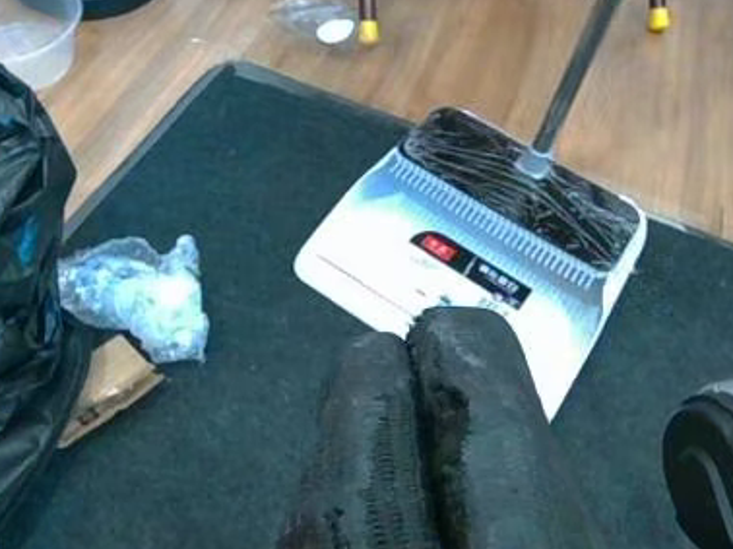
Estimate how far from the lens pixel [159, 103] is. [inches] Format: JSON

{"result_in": 35}

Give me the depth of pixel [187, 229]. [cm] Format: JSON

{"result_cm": 77}

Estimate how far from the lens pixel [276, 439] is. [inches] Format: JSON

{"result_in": 25}

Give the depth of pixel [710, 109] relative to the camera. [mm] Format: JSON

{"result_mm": 997}

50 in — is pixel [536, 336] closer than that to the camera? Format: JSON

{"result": true}

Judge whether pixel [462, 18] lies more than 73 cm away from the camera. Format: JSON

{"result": true}

